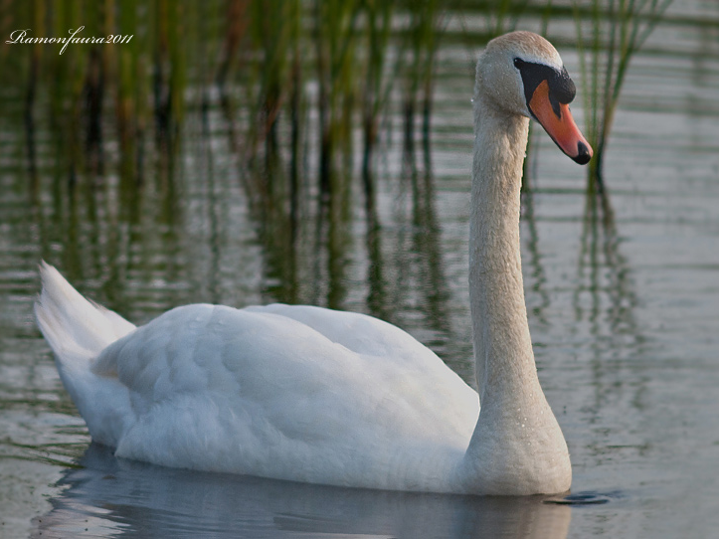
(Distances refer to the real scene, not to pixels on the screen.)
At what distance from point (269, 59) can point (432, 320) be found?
28.8 feet

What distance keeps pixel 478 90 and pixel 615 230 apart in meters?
11.3

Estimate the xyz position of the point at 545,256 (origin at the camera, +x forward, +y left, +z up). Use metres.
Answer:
(21.90, -1.45, 0.10)

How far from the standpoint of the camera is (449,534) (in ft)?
39.4

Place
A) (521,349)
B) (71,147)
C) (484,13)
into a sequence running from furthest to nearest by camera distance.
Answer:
(484,13), (71,147), (521,349)

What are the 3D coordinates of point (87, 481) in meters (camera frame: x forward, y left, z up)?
(13.66, 1.32, -1.03)

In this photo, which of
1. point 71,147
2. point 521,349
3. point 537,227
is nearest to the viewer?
point 521,349

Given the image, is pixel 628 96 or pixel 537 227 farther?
pixel 628 96

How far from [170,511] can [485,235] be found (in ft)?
6.22

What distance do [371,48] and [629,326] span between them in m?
8.53

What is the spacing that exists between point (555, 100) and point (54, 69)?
67.3 ft

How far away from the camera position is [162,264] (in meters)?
21.0

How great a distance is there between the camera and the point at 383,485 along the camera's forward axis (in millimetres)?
12734

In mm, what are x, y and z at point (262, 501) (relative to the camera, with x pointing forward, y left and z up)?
(12885, 446, -1062)

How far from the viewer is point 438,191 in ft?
86.9

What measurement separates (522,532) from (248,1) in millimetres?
23998

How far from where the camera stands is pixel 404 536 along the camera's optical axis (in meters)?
12.0

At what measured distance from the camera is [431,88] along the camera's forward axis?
30497 millimetres

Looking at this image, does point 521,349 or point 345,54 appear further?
point 345,54

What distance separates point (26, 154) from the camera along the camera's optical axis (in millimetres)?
28718

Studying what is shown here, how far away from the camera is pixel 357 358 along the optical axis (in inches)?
528

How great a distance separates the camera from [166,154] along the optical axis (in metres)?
29.6

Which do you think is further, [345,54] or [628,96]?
[628,96]
